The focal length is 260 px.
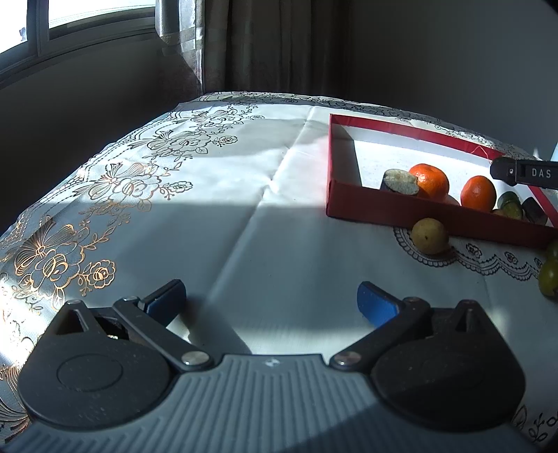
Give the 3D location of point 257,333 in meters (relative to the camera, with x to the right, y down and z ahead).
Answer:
(-0.008, 0.062, 0.135)

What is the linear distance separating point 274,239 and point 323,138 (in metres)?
0.21

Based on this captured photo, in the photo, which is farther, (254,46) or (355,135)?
(254,46)

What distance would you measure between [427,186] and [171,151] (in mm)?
303

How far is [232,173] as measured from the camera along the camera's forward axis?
26.8 centimetres

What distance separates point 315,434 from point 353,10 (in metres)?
1.45

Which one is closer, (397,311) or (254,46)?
(397,311)

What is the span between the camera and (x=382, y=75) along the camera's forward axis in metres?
1.04

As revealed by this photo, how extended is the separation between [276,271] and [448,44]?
1312mm

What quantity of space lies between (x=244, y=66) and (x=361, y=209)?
626 millimetres

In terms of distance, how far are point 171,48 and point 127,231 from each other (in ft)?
2.11

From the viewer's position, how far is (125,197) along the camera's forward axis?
23.5cm

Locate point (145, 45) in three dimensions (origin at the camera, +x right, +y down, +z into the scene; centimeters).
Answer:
(-37.2, -51.8, 57.1)

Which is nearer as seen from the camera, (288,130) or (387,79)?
(288,130)

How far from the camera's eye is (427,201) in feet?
0.59

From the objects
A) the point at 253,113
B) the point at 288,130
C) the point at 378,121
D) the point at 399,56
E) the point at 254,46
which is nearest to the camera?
the point at 378,121

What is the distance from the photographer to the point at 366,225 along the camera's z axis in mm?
207

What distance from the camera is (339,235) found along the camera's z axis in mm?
198

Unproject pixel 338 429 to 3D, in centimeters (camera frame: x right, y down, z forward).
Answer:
(1.3, 4.0, 3.7)

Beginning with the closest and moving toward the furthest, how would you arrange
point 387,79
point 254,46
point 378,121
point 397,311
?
point 397,311
point 378,121
point 254,46
point 387,79

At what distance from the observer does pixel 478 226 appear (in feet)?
0.59

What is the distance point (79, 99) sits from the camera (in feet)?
1.64

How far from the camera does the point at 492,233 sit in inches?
7.11
